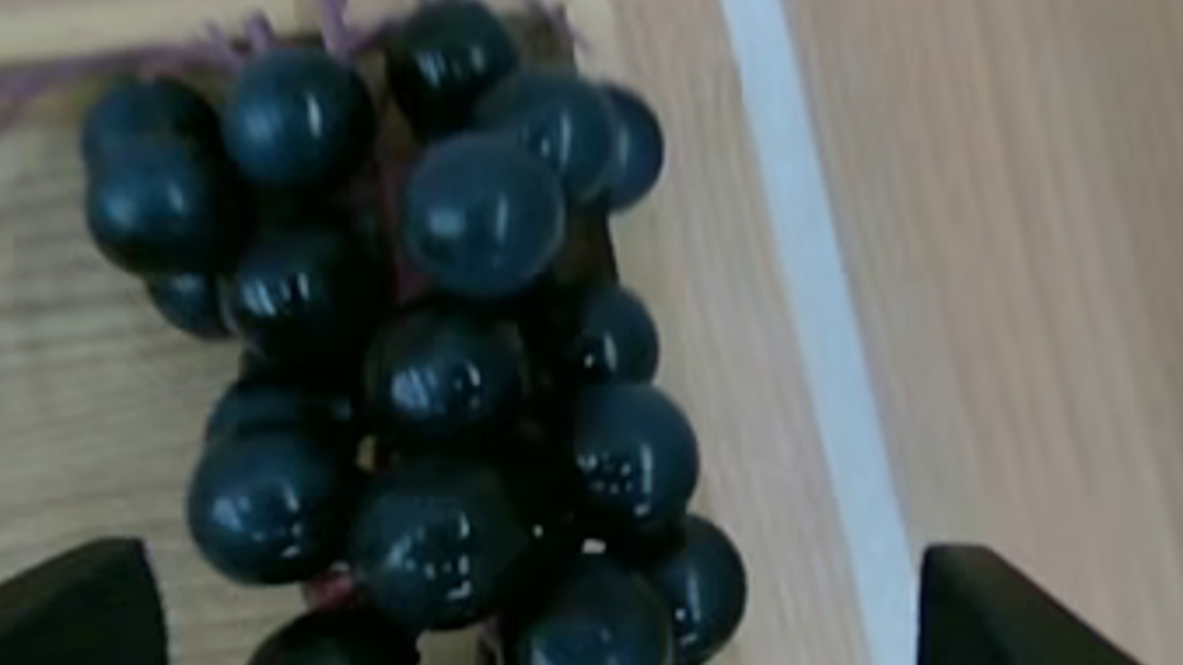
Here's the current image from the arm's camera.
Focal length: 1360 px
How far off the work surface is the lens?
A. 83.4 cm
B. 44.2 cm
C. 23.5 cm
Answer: C.
